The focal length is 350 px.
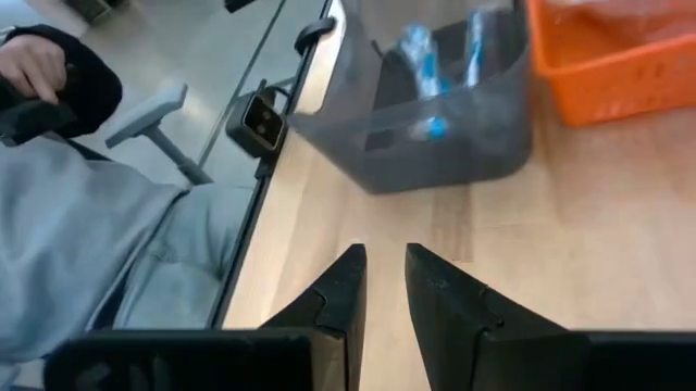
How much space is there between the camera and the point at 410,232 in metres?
0.229

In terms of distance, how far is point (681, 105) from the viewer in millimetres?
180

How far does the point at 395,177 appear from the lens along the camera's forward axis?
0.231 meters

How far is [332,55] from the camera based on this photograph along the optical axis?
1.356 ft

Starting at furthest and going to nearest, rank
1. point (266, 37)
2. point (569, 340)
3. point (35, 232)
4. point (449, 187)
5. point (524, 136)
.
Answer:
point (266, 37) → point (35, 232) → point (449, 187) → point (524, 136) → point (569, 340)

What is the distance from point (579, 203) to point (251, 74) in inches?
106.19

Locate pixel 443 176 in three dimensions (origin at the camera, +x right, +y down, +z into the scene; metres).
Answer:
(0.059, -0.013, 0.222)

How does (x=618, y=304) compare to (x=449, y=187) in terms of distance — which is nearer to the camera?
(x=618, y=304)

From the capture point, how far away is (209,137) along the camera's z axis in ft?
7.622

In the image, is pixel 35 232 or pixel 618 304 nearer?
pixel 618 304

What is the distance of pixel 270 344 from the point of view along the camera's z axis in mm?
34

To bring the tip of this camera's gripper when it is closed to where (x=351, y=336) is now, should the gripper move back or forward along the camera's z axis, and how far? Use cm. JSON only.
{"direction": "back", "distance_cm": 4.7}

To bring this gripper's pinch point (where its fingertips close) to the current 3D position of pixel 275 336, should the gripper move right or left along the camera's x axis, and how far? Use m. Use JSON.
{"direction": "left", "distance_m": 0.018}

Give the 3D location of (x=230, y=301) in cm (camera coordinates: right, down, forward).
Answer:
(-9.4, 8.3, 27.5)

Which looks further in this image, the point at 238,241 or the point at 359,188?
the point at 238,241

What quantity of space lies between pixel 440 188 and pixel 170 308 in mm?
556

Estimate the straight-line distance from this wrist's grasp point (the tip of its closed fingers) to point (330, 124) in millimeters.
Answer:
108

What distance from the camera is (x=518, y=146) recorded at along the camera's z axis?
0.199 m

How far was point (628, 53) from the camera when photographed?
6.12 inches

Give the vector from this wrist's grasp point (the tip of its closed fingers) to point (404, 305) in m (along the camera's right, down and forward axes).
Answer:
(0.021, 0.045, 0.095)

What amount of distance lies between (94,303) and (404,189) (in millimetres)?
574

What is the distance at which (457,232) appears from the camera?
21.2 centimetres

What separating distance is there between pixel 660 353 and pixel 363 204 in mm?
229

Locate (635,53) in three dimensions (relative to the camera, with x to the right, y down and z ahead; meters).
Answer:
(0.126, -0.063, 0.153)

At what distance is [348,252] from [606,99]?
171 mm

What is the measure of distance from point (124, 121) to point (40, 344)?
52.0 cm

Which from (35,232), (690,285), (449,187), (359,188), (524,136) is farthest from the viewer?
(35,232)
